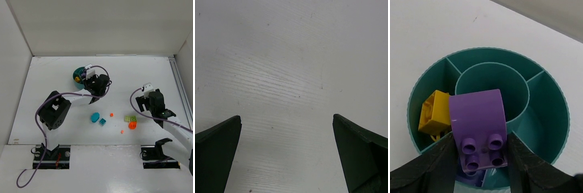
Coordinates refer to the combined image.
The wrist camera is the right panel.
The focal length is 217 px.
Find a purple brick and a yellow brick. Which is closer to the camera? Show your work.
Purple brick: pixel (477, 120), depth ≈ 13.0 cm
Yellow brick: pixel (435, 114), depth ≈ 19.4 cm
Compare the depths: 13.0 < 19.4
Answer: purple brick
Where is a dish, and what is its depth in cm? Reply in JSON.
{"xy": [555, 95], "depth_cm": 22.4}
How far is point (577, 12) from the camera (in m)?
0.390
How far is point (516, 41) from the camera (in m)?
0.379
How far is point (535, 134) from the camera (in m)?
0.269
